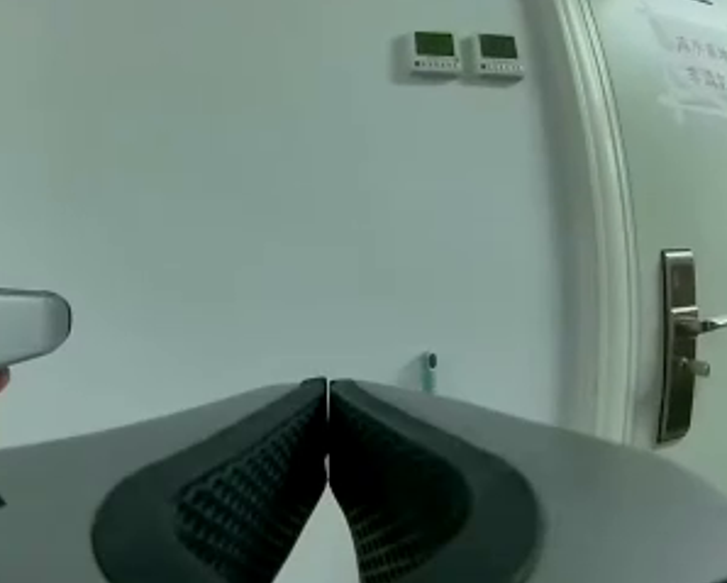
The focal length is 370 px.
* **estimated depth of the point at [167, 130]:** 21.0 in
* **the point at [562, 369] → the point at [167, 130] length:** 30.2 in
* **camera depth of the point at [32, 211]:** 20.9 in
* **the point at [562, 369] depth:** 22.8 in
* **the point at [337, 352] camera depth:** 22.1 in
* **lens-to-point at [20, 42] distance:** 19.8 in
* **line length the point at [240, 218] to the point at [472, 269]:** 14.5 in
* **the point at [20, 42] distance from the point at [337, 352]:** 38.3 in
